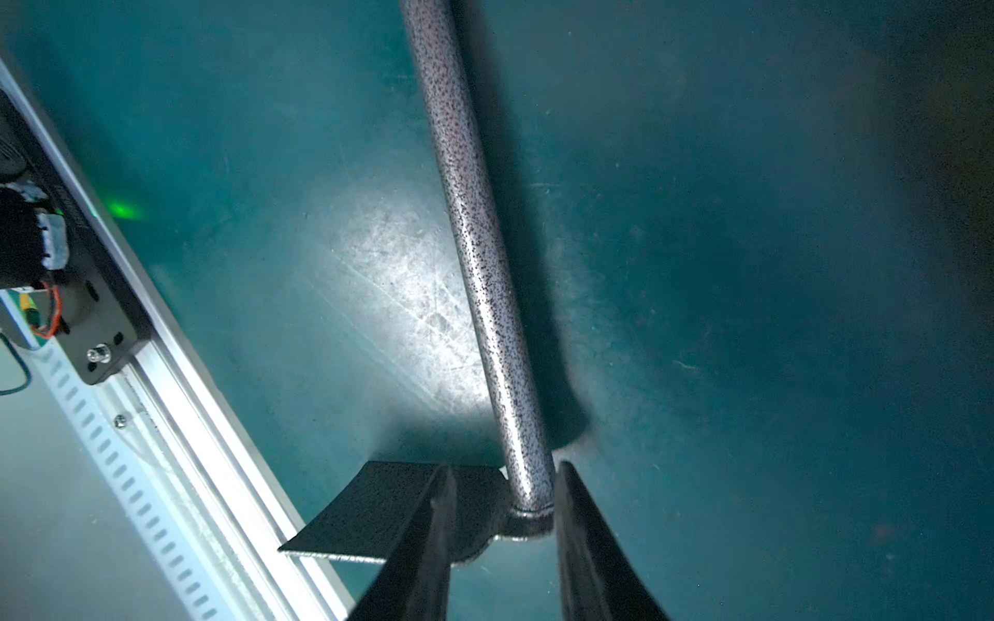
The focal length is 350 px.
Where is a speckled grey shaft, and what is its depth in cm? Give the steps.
Pixel: (433, 42)
Endpoints: (459, 258), (504, 248)
Size in pixels = √((504 − 459)² + (258 − 248)²) = 46 px
Physical size ≈ 2.1 cm
Distance from the camera = focal length × physical size / size in pixels = 350 × 2.1 / 46 = 16.0 cm
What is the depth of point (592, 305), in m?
0.175
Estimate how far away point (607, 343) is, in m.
0.176
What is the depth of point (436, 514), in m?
0.083
